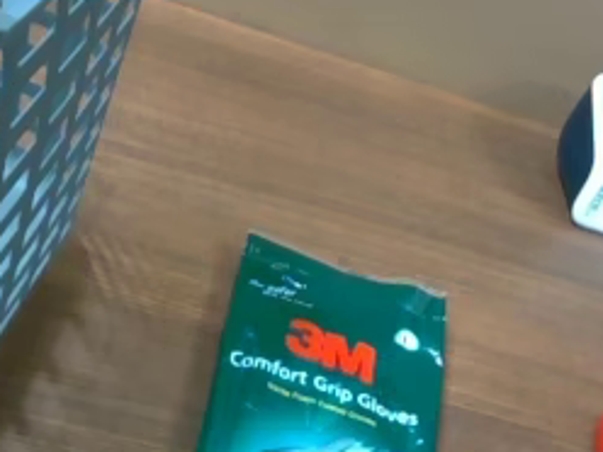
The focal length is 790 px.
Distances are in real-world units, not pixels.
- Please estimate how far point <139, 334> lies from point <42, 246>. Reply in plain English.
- approx 99 mm
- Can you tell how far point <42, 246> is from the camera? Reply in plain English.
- About 373 mm.
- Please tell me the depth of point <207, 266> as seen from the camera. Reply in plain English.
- Roughly 508 mm.
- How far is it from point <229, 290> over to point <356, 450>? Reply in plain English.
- 133 mm
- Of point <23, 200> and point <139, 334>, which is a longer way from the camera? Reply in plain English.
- Farther: point <139, 334>
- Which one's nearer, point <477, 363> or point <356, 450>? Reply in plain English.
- Point <356, 450>, by the look of it.
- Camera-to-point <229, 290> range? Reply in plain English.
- Depth: 497 mm.
